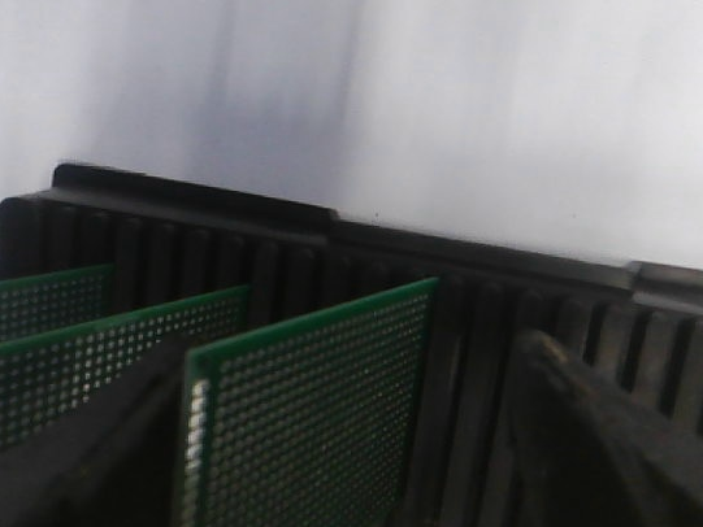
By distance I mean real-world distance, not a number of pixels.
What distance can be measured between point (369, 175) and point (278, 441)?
9.7 cm

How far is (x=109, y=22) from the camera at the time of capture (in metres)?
0.205

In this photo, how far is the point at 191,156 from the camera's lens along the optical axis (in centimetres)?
20.4

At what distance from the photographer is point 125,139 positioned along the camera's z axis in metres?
0.208

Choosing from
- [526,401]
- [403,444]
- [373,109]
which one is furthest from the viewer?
[373,109]

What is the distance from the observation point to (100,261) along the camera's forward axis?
0.574ft

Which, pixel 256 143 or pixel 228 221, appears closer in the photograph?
pixel 228 221

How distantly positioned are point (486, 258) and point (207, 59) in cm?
10.8

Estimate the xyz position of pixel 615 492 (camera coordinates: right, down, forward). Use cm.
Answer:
(3.4, 2.9, 8.4)

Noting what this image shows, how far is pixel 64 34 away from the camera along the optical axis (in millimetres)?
208

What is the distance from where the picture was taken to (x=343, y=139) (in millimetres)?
195

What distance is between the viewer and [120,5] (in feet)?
0.669

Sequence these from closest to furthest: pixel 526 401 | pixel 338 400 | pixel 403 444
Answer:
pixel 526 401 < pixel 338 400 < pixel 403 444

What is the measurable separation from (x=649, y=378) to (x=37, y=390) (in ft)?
0.436

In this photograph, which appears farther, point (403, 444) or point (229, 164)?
point (229, 164)

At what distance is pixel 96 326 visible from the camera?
0.130 metres

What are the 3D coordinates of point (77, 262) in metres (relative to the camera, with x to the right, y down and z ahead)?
(-0.075, 0.000, 0.176)

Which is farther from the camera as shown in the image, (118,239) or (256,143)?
(256,143)

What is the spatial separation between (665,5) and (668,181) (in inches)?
1.93

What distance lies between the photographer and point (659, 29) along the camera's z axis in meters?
0.177

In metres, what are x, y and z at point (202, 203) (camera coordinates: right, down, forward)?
(-0.046, -0.019, 0.197)

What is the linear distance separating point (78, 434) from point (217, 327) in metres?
0.078
